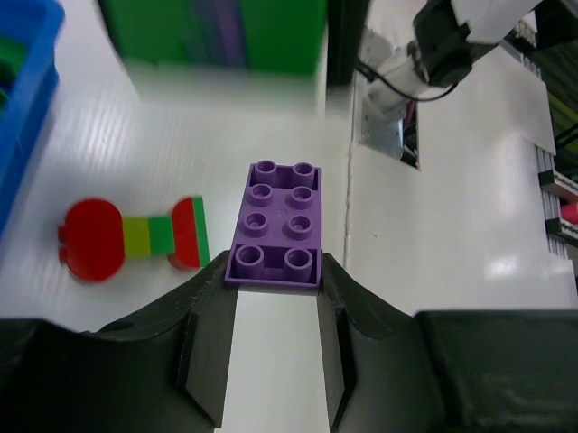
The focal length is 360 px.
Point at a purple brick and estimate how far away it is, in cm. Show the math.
Pixel: (276, 220)
Opposite edges: (237, 223), (321, 226)
Span in pixels = √((321 - 237)² + (226 - 223)²) = 84 px
Real span ≈ 3.2 cm
Distance = focal length · real span / span in pixels = 360 · 3.2 / 84 = 13.7 cm
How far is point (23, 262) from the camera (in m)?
0.259
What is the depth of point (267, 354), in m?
0.343
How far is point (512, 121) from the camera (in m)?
0.734
